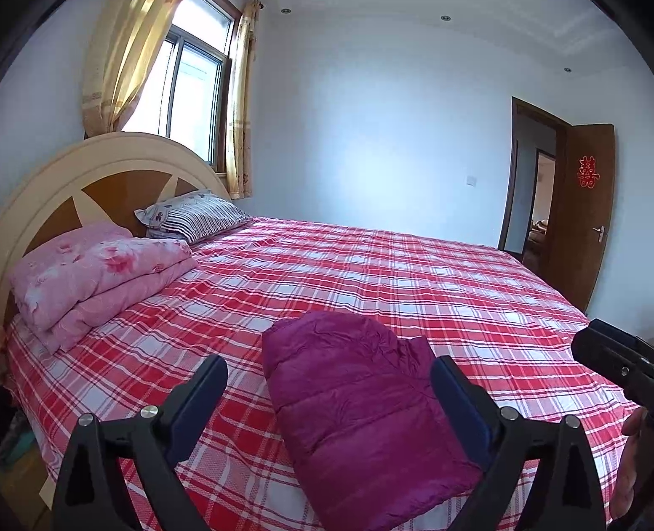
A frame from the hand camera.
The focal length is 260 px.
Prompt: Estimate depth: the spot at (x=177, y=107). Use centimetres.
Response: The spot at (x=177, y=107) sits about 120.5 centimetres away.

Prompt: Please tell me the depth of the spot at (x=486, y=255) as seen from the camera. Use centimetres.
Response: The spot at (x=486, y=255) sits about 116.5 centimetres away.

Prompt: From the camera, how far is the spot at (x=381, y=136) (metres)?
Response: The spot at (x=381, y=136) sits about 2.122 metres away.

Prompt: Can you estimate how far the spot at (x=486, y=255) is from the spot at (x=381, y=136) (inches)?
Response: Just about 59.4 inches.

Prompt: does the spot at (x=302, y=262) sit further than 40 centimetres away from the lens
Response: Yep.

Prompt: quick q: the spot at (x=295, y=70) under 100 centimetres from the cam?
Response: Nope.

